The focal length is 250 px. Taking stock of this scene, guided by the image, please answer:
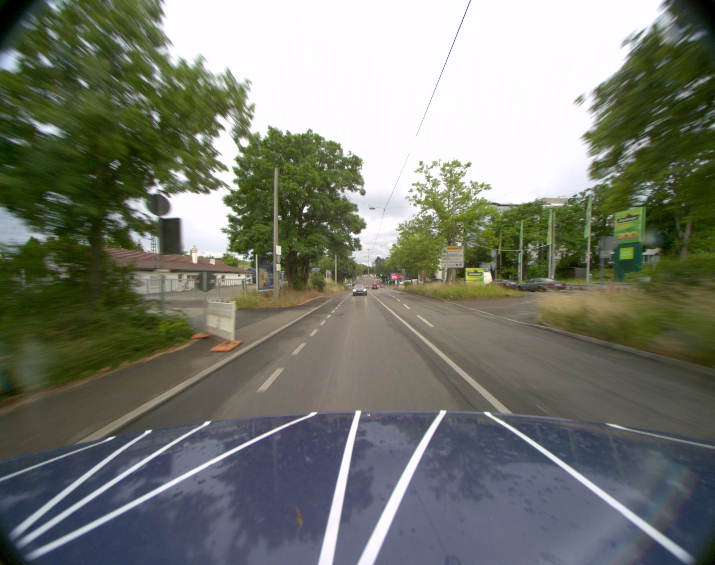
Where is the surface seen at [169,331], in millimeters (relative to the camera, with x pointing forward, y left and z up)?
(6546, 4930, -1201)

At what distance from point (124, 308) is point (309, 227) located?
1750cm

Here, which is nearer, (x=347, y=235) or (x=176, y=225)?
(x=176, y=225)

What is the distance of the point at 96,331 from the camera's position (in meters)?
5.17

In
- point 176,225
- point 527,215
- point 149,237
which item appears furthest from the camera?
point 527,215

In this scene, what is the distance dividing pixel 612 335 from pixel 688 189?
11.9 ft

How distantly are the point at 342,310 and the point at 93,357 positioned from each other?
36.9 ft

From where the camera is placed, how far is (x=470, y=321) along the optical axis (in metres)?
10.3

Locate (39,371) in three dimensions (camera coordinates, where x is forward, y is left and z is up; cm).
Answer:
(382, 486, -131)

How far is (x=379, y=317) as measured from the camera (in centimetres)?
1183

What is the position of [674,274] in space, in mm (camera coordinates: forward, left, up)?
(6678, -8391, 280)

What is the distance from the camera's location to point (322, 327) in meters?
9.57

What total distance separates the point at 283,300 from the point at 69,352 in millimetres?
12632

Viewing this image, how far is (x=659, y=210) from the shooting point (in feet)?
126

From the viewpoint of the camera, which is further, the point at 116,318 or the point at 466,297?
the point at 466,297

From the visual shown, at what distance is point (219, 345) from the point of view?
6.81 m

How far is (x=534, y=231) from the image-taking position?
35950 mm

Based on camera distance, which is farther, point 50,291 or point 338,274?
point 338,274

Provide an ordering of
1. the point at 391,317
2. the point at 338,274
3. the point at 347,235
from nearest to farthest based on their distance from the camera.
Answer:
the point at 391,317 < the point at 347,235 < the point at 338,274

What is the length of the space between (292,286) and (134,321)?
16647 millimetres

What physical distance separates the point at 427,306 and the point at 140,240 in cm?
1470

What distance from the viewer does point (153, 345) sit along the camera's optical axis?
5778mm

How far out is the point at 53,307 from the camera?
5526mm
